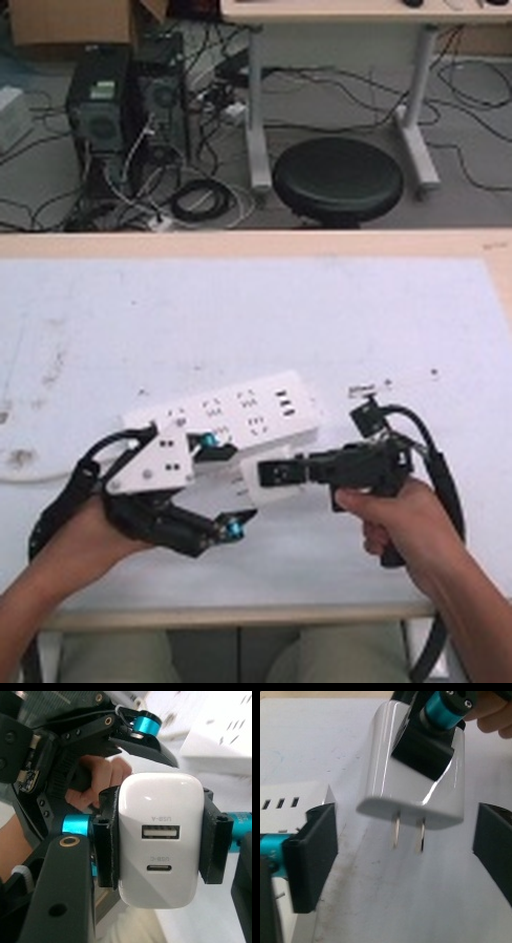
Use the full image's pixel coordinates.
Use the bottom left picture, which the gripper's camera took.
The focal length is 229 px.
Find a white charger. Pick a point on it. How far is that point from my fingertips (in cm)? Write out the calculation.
Where the fingertips would meet: at (153, 830), depth ≈ 11.2 cm
White charger: at (161, 837), depth ≈ 9.5 cm
Forward = object depth - fingertip depth = 9.5 - 11.2 = -1.7 cm
Right of the fingertips ≈ 0.2 cm
Down from the fingertips ≈ 0.2 cm
Straight-line distance = √(forward² + right² + down²) = √((-1.7)² + 0.2² + 0.2²) = 1.7 cm
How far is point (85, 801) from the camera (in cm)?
20.8
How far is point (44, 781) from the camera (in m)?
0.171
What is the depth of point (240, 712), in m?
0.191
